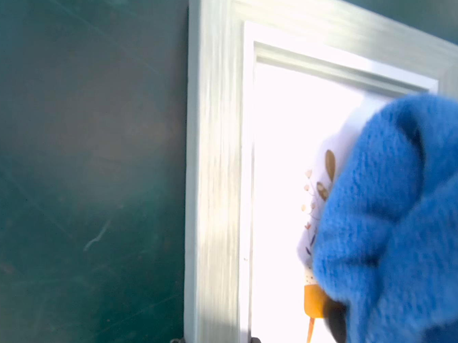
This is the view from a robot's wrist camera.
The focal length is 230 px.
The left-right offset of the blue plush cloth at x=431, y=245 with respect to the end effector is 7 centimeters right.
